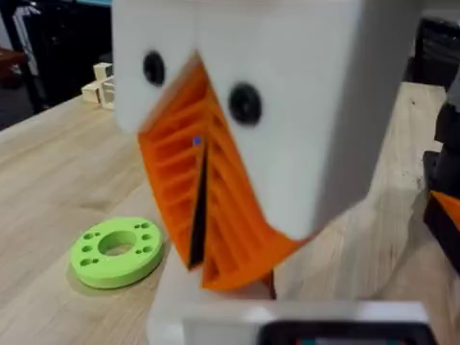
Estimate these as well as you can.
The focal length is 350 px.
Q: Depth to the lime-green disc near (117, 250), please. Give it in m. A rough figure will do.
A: 0.38 m
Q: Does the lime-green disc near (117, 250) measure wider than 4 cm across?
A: yes
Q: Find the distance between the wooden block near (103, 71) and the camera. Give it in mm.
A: 729 mm
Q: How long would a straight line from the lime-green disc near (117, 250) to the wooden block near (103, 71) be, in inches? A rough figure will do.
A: 20 in
